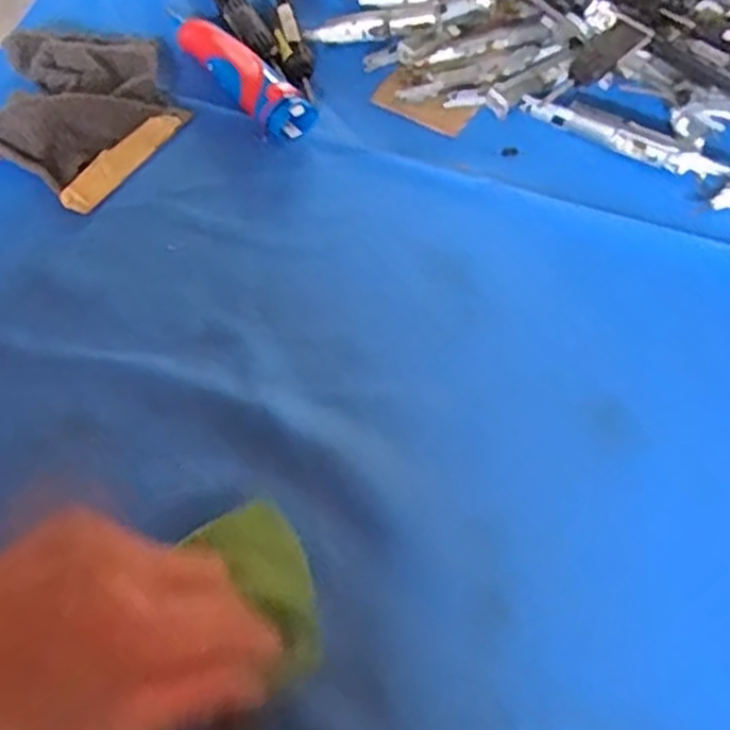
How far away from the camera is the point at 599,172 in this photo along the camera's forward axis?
21.68 inches

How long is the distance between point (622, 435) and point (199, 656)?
25.9 cm

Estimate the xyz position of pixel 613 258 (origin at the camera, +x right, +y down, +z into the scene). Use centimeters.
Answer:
(14.6, -6.4, 51.5)

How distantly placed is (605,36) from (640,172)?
9.1 cm

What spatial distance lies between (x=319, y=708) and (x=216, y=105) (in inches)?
14.92

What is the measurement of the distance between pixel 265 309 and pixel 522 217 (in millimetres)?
172

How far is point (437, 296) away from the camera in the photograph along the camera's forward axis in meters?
0.497

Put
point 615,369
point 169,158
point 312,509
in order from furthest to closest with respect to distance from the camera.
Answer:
point 169,158 > point 615,369 > point 312,509

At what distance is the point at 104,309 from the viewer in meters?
0.468

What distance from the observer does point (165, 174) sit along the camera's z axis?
1.724 ft

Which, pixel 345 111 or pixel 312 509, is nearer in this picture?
pixel 312 509

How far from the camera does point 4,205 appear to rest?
0.502 metres

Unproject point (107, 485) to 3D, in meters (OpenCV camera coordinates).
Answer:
(-0.134, 0.062, 0.429)

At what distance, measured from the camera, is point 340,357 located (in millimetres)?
476

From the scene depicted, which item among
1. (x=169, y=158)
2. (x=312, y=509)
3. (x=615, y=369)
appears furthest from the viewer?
(x=169, y=158)

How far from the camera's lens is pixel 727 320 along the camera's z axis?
0.499 meters

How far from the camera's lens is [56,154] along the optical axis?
51.9 centimetres

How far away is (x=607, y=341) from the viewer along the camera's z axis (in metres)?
0.490

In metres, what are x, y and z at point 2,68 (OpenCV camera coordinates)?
(-0.259, -0.213, 0.562)

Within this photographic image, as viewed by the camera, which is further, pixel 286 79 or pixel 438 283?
pixel 286 79

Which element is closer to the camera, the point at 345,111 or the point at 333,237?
the point at 333,237

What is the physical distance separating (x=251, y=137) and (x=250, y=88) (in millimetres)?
33

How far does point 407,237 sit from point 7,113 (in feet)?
0.877
